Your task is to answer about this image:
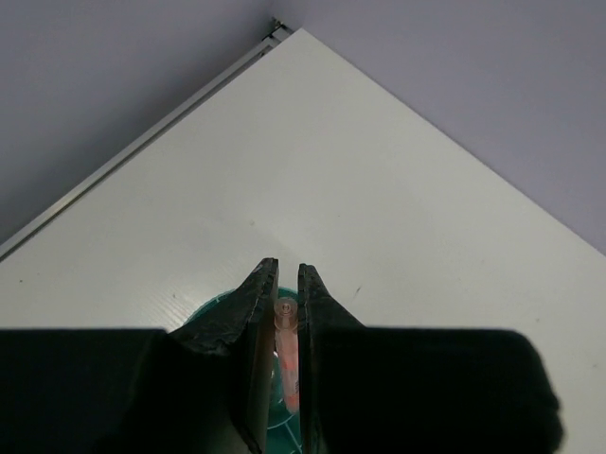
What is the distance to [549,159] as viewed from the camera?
0.463 m

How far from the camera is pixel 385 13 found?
1.523ft

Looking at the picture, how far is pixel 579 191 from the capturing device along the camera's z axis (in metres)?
0.467

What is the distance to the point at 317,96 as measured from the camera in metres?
0.515

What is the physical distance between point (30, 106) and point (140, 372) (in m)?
0.415

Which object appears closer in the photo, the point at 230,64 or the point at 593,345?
the point at 593,345

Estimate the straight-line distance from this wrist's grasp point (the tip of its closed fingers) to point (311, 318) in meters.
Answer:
0.061

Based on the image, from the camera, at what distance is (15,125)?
0.348 meters

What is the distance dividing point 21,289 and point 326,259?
0.312 metres

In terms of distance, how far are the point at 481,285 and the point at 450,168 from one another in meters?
0.162

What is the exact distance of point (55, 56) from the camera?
0.337m

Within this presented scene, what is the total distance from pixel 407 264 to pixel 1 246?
44.3 centimetres

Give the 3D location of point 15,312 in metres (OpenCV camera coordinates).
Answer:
(-0.277, 0.079, 0.354)

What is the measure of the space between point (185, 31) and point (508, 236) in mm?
487

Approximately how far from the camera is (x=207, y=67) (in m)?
0.529

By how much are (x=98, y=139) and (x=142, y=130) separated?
0.205 feet

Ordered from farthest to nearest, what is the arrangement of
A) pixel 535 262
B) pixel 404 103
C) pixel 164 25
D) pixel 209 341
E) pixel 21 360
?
pixel 404 103
pixel 535 262
pixel 164 25
pixel 209 341
pixel 21 360

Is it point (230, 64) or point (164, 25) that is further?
point (230, 64)

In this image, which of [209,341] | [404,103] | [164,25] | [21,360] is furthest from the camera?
[404,103]

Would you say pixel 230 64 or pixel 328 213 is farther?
pixel 230 64

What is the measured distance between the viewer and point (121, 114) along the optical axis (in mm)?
454

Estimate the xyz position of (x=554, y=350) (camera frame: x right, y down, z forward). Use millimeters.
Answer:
(297, 142, 434)

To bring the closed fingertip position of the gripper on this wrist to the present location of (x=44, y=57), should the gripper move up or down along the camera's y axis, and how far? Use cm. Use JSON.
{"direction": "up", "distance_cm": 17.2}

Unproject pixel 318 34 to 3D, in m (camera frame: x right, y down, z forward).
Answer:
(0.023, -0.296, 0.557)

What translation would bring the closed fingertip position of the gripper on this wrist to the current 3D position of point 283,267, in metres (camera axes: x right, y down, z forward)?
(-0.016, 0.024, 0.267)

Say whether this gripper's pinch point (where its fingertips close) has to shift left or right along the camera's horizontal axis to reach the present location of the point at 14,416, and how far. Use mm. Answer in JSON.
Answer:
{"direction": "left", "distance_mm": 17}

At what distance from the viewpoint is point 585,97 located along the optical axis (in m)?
0.387
